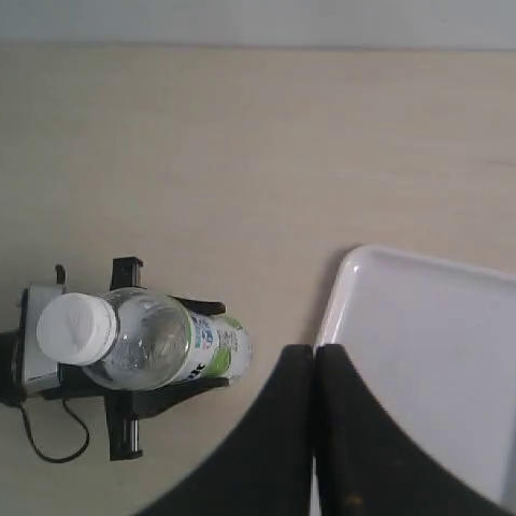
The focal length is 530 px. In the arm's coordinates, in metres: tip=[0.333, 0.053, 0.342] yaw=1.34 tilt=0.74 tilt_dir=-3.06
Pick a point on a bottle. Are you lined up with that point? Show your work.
Bottle: at (132, 338)
Spot straight below the gripper: (416, 415)
Error right in the image ≈ -0.153 m
Error up in the image ≈ 0.039 m
Image right, in the arm's axes = (cos(yaw), sin(yaw)) = (cos(1.34), sin(1.34)) = (0.229, 0.973)
Image up, in the arm's axes = (-sin(yaw), cos(yaw)) = (-0.973, 0.229)
Move = error right × image right + error up × image up = -0.153 × (0.229, 0.973) + 0.039 × (-0.973, 0.229) = (-0.073, -0.140) m
New position = tip + move = (0.333, 0.053) + (-0.073, -0.140) = (0.260, -0.087) m
Length of the move = √((-0.073)² + (-0.140)²) = 0.158 m
Lined up (within 0.02 m)? 0.158 ≥ 0.02, so no
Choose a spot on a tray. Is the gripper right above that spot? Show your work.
Tray: at (450, 343)
Spot straight below the gripper: (416, 415)
Error right in the image ≈ 0.033 m
Error up in the image ≈ 0.061 m
Image right, in the arm's axes = (cos(yaw), sin(yaw)) = (cos(1.34), sin(1.34)) = (0.229, 0.973)
Image up, in the arm's axes = (-sin(yaw), cos(yaw)) = (-0.973, 0.229)
Move = error right × image right + error up × image up = 0.033 × (0.229, 0.973) + 0.061 × (-0.973, 0.229) = (-0.052, 0.046) m
New position = tip + move = (0.333, 0.053) + (-0.052, 0.046) = (0.281, 0.099) m
Length of the move = √((-0.052)² + 0.046²) = 0.069 m
Lined up (within 0.02 m)? 0.069 ≥ 0.02, so no
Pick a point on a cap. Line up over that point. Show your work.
Cap: at (77, 325)
Spot straight below the gripper: (416, 415)
Error right in the image ≈ -0.164 m
Error up in the image ≈ 0.041 m
Image right, in the arm's axes = (cos(yaw), sin(yaw)) = (cos(1.34), sin(1.34)) = (0.229, 0.973)
Image up, in the arm's axes = (-sin(yaw), cos(yaw)) = (-0.973, 0.229)
Move = error right × image right + error up × image up = -0.164 × (0.229, 0.973) + 0.041 × (-0.973, 0.229) = (-0.077, -0.150) m
New position = tip + move = (0.333, 0.053) + (-0.077, -0.150) = (0.256, -0.097) m
Length of the move = √((-0.077)² + (-0.150)²) = 0.169 m
Lined up before moving (within 0.02 m)? 0.169 ≥ 0.02, so no
